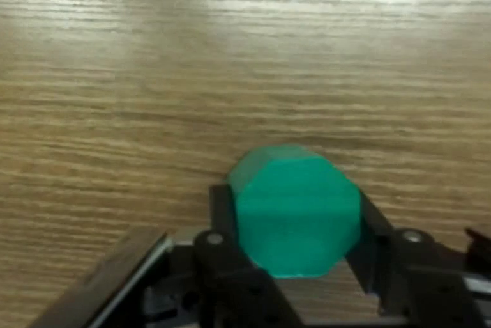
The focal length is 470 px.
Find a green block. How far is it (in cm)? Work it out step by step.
Position in the image: (296, 194)
Opposite edges: (236, 215), (359, 206)
Span in pixels = √((359 − 236)² + (215 − 206)²) = 123 px
Actual span ≈ 4.1 cm
Depth = focal length × actual span / span in pixels = 470 × 4.1 / 123 = 15.7 cm
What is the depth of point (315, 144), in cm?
20.0
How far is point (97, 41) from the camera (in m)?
0.196
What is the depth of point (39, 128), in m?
0.200
